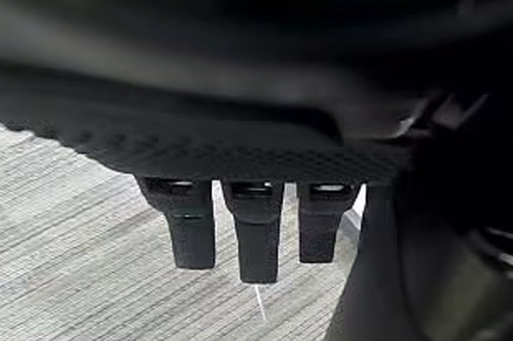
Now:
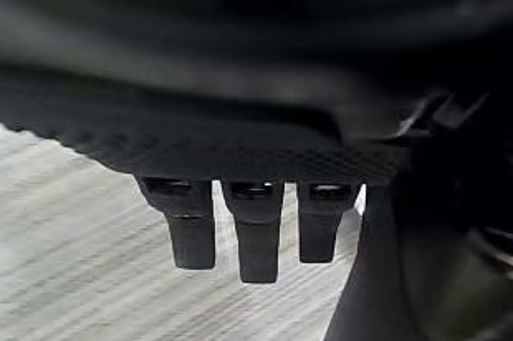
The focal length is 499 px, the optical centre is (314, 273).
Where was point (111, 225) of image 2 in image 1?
[147, 288]
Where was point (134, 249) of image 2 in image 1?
[170, 310]
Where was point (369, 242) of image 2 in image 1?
on the gripper
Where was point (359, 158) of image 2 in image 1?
on the gripper
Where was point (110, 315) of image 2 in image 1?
out of view
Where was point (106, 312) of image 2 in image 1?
out of view
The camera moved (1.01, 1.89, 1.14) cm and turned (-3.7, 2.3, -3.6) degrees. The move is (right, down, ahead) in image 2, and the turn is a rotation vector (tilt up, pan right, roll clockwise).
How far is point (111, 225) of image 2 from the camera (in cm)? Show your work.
Same point in image 1: (147, 288)
Lens distortion: small
Corrected for the turn = (147, 288) rotated by (3.7, -2.3, 3.6) degrees = (125, 244)
Shift in y = 244 - 225 = 19 px
Pixels from centre = 244 - 273 = -29 px
Depth = (focal length * move down - pixels from centre * move ahead) / shift = (499 * 1.89 - (-29) * 1.14) / 19 = (943.11 - (-33.06)) / 19 = 976.17 / 19 = 51.4 cm
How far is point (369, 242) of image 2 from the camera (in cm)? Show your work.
Same point in image 1: it moves with the camera, so can't triangulate
Depth by eye ~ 6.3 cm
